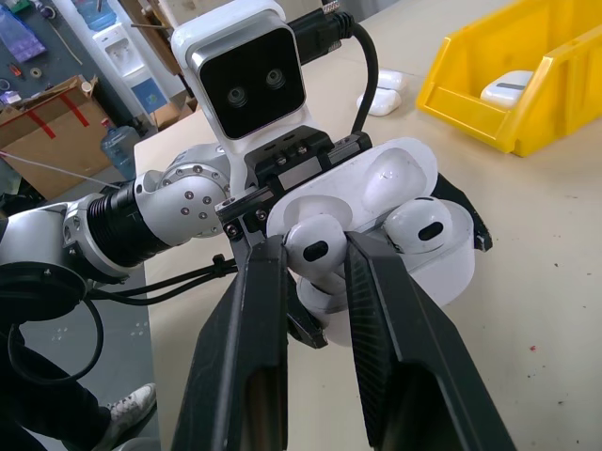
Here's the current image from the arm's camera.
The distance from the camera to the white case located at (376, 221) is twelve centimetres.
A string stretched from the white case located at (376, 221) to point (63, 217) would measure twenty-four centimetres.
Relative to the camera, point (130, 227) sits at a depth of twenty-five centimetres.
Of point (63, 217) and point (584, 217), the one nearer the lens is point (584, 217).
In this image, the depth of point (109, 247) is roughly twenty-five centimetres.
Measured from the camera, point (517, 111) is twenty-seven centimetres away.
